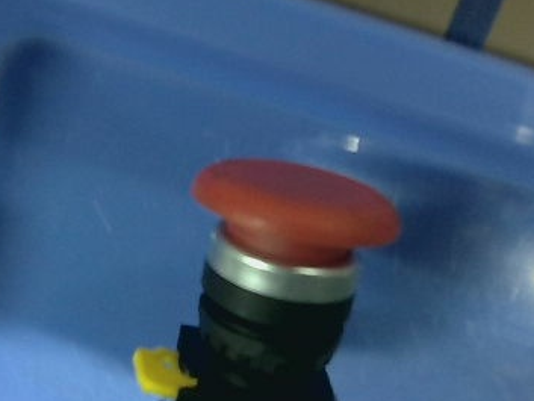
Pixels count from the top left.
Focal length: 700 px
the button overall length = 0.039m
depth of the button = 0.127m
